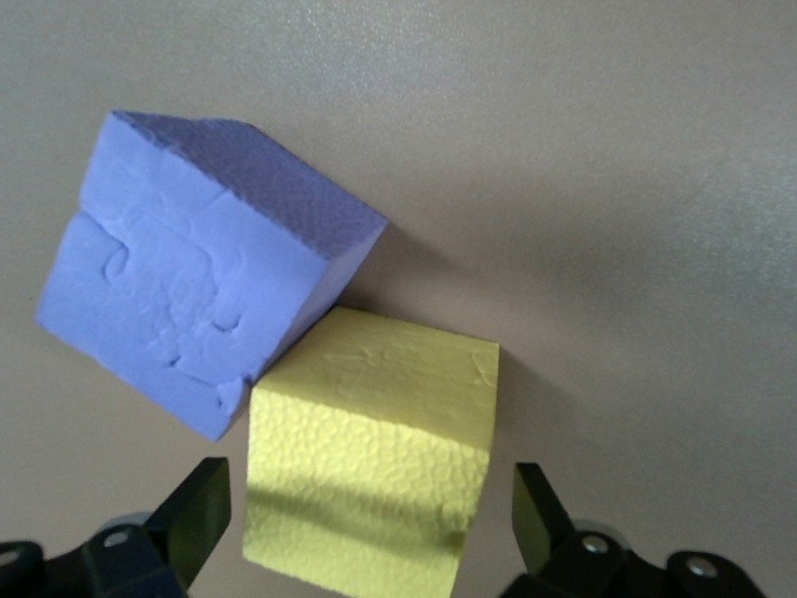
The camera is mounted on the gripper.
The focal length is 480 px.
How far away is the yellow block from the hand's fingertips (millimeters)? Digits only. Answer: 52
